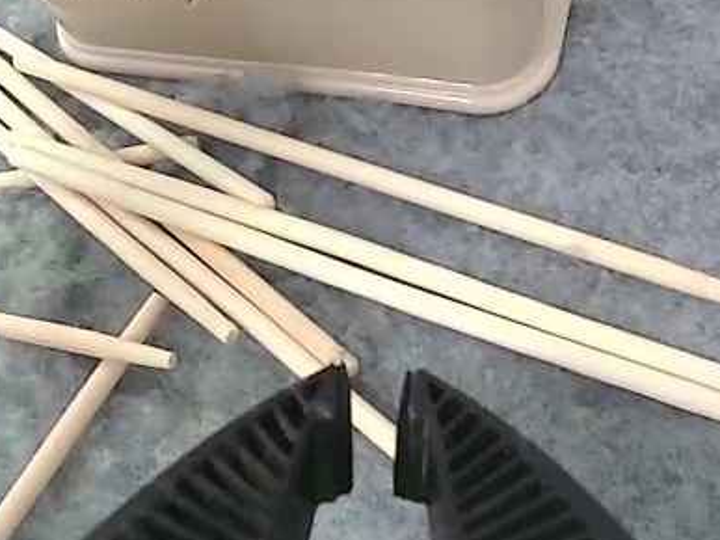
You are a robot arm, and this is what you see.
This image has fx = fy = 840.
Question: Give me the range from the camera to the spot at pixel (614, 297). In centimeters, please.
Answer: Around 17.6 centimeters.

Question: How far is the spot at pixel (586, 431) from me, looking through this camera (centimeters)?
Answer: Looks like 16.6 centimeters.

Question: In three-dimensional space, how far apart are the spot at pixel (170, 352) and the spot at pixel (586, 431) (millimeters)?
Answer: The distance is about 91 millimeters.

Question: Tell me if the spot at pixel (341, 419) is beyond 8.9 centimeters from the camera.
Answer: Yes

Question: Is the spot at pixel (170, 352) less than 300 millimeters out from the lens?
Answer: Yes

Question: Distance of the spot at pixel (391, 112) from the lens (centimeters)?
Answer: That's 20.8 centimeters.

